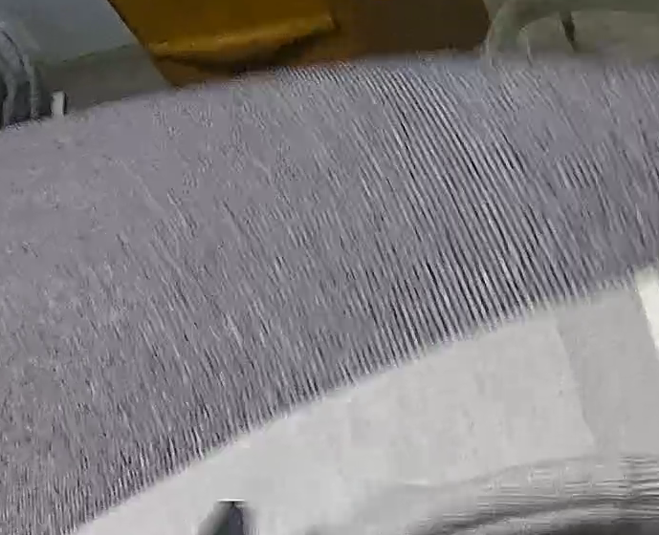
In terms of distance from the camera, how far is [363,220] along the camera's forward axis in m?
0.30

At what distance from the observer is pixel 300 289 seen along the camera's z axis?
0.944 feet

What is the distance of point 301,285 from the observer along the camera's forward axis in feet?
0.95

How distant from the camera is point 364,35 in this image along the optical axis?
41.97 inches
